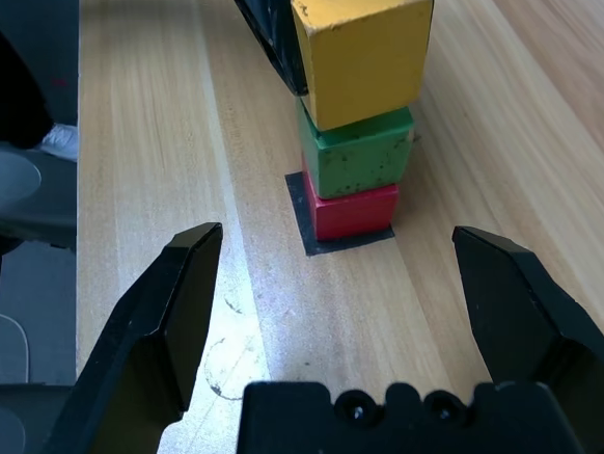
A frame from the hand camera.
Query: Where in the image can you see the bottom block? If something is missing from the image, reply "skip".
Result: (x=353, y=214)
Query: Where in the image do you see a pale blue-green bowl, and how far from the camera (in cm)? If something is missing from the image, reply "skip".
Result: skip
Query: Find a green block. Give the pixel, then the depth in cm. If something is missing from the image, reply "skip".
Result: (x=358, y=157), 17.3 cm
Query: Where in the image do you see the top block, and how far from the camera (in cm)? If something is missing from the image, reply "skip".
Result: (x=363, y=74), 14.0 cm
